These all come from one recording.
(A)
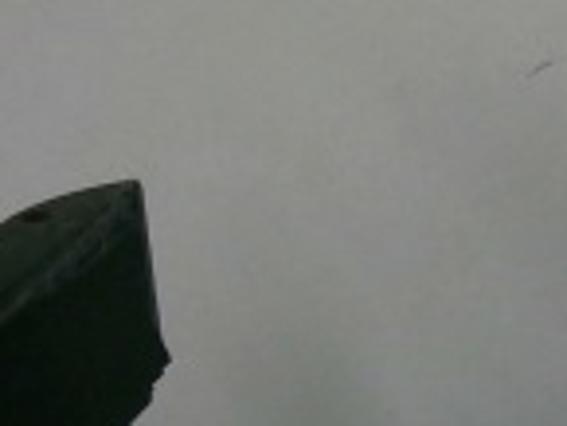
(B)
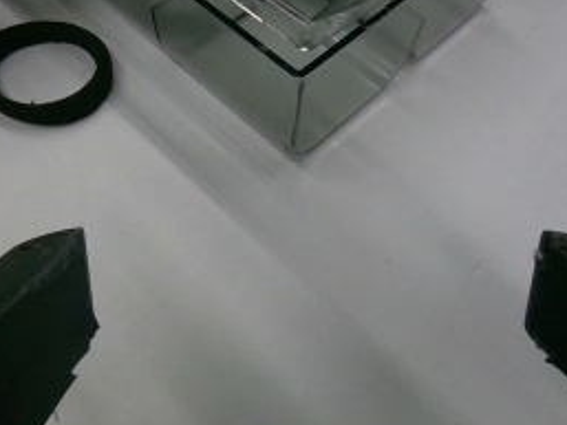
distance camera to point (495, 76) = 18.0 cm.
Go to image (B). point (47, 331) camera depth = 7.1 cm.
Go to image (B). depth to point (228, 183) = 15.2 cm.
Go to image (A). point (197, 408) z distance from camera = 14.7 cm.
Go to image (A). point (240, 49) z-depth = 18.3 cm.
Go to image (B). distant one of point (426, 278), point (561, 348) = Point (426, 278).
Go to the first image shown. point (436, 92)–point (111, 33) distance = 7.2 cm.
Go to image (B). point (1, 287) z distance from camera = 6.6 cm.
